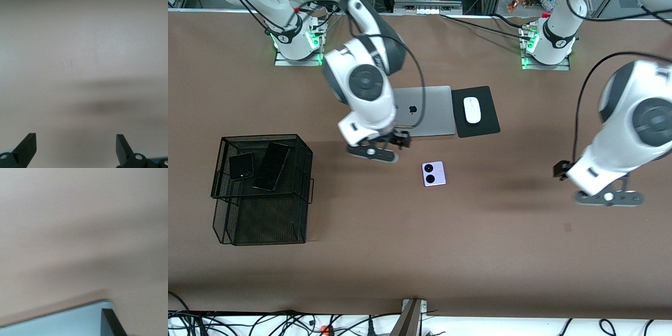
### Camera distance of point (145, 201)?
I'd say 13.9 inches.

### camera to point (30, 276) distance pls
Approximately 13.9 inches.

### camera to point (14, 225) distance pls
Maybe 12.9 inches.

